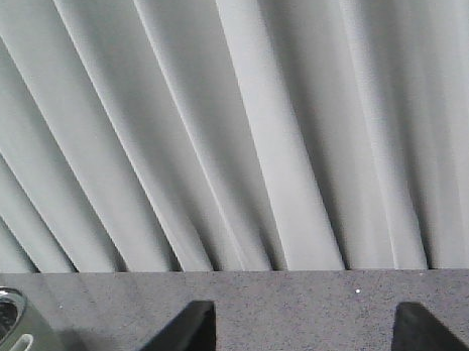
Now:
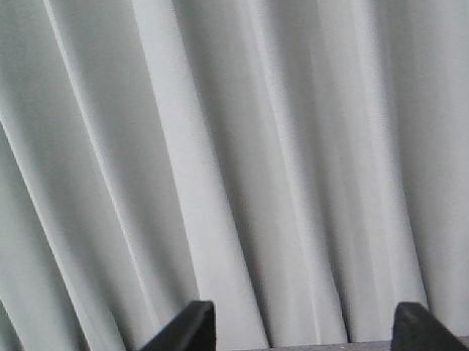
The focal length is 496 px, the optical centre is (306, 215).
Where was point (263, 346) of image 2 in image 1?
[339, 268]
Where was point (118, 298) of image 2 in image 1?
[200, 216]
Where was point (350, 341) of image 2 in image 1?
[430, 267]
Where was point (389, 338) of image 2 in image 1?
out of view
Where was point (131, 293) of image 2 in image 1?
[211, 211]
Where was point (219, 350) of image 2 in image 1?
[294, 269]
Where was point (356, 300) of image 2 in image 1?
[439, 225]
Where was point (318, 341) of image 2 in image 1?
[395, 265]
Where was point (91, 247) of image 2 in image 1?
[171, 167]
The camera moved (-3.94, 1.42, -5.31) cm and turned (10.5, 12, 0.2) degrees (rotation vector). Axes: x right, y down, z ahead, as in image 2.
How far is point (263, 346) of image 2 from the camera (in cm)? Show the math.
In image 1: (339, 268)
Lens distortion: small
Without the rotation = (339, 268) rotated by (-10.5, -12, -0.2) degrees = (234, 364)
Parallax in x = 234 - 263 = -29 px
Pixels from centre = 234 - 306 = -72 px
Depth = (focal length · move right - pixels from centre · move ahead) / parallax = (496 · (-3.94) - (-72) · (-5.31)) / (-29) = (-1954.24 - 382.32) / (-29) = -2336.56 / (-29) = 80.6 cm
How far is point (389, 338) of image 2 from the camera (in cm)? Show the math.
In image 1: out of view, so can't triangulate
Estimated depth ≈ 77.4 cm
